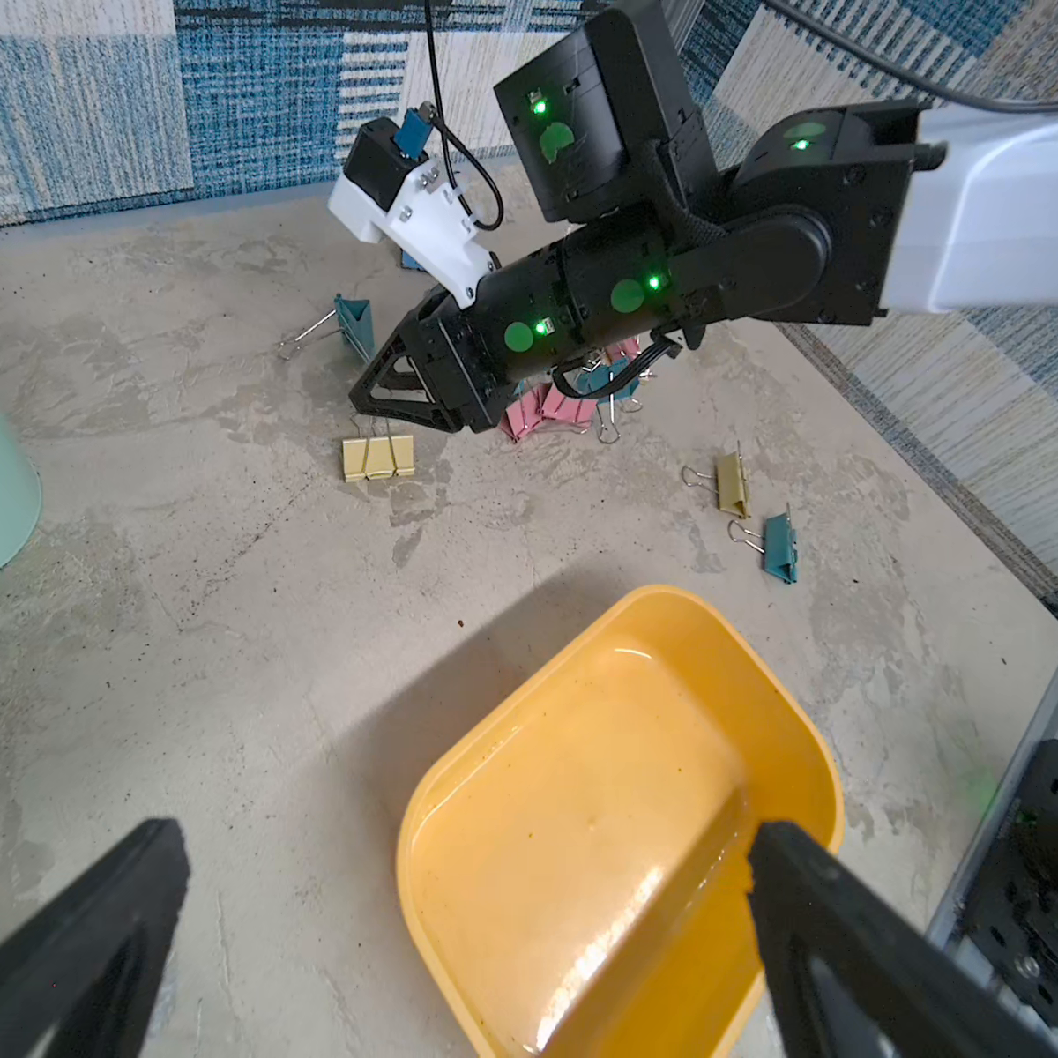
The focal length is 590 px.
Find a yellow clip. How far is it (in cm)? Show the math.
Position in the image: (374, 457)
Endpoints: (343, 460), (413, 455)
Size in pixels = √((413 - 343)² + (460 - 455)²) = 70 px
True size ≈ 4.9 cm
Depth = focal length · true size / size in pixels = 590 · 4.9 / 70 = 41.3 cm
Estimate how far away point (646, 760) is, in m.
0.37
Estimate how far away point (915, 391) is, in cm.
63.3
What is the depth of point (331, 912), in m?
0.29
